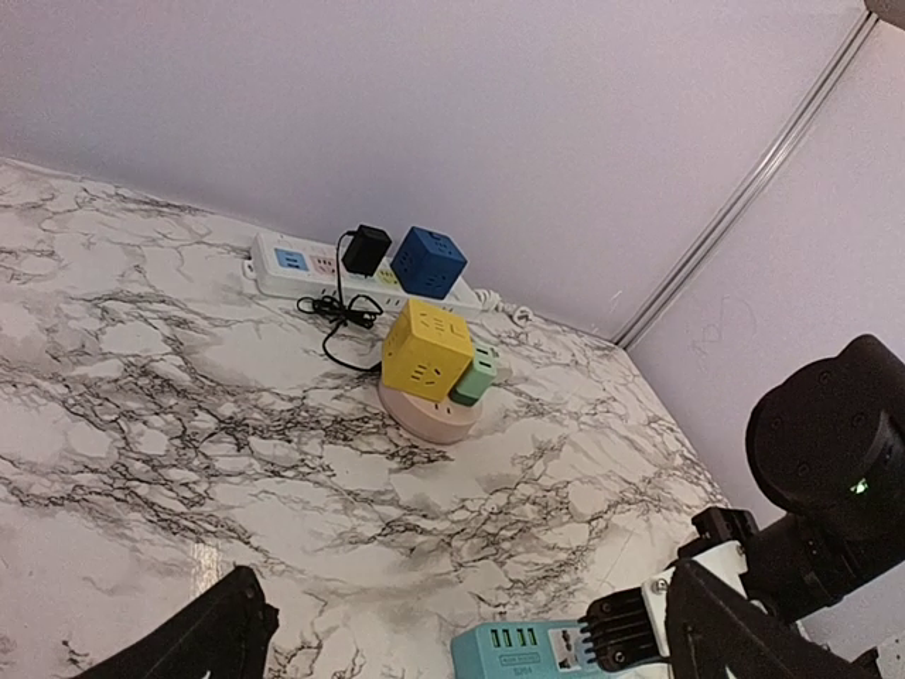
width of the yellow cube socket ... 7.3 cm
the blue cube measured width ... 7.8 cm
the black charger span across ... 3.9 cm
nearer to lens (the white power strip / the yellow cube socket) ... the yellow cube socket
camera range to the black charger ... 50.4 cm
